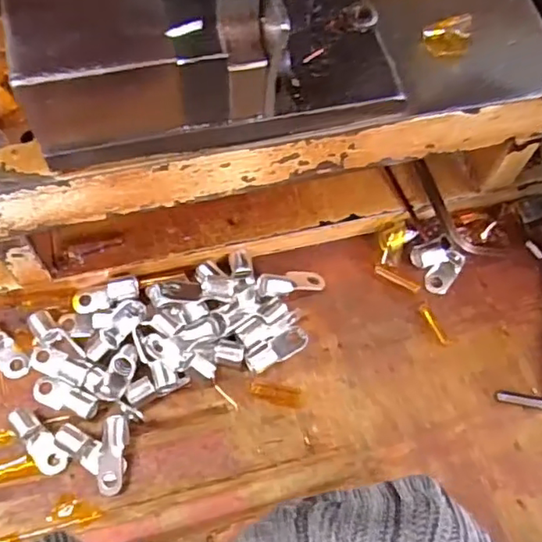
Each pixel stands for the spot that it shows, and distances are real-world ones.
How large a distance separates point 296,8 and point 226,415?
0.17 m

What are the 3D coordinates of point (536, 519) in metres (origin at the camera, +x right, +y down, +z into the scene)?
(0.113, 0.106, 0.242)

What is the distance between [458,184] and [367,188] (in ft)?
0.15

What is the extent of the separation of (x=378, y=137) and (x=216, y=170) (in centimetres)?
6.4

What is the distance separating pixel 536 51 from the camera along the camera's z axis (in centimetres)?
24.9

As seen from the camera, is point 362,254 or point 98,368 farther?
point 362,254

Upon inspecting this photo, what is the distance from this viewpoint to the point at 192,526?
235 mm

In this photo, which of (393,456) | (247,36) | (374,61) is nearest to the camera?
(247,36)

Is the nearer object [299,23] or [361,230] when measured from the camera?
[299,23]

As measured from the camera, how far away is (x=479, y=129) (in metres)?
0.25

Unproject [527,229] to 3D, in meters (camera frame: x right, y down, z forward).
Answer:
(0.133, -0.021, 0.309)

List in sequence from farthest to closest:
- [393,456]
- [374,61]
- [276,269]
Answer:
[276,269], [393,456], [374,61]

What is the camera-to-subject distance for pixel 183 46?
0.18 meters

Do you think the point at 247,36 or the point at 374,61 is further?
the point at 374,61

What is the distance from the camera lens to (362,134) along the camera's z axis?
232 mm

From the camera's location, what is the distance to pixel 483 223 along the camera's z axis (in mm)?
302

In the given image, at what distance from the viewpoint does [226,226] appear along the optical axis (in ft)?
0.94

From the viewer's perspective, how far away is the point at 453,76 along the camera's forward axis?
0.792ft

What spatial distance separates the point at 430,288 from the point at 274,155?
113mm

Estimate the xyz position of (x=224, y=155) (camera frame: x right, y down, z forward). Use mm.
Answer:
(-17, -42, 222)

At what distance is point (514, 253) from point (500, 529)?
137 mm

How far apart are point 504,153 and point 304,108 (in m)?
0.11

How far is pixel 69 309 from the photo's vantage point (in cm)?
27.9
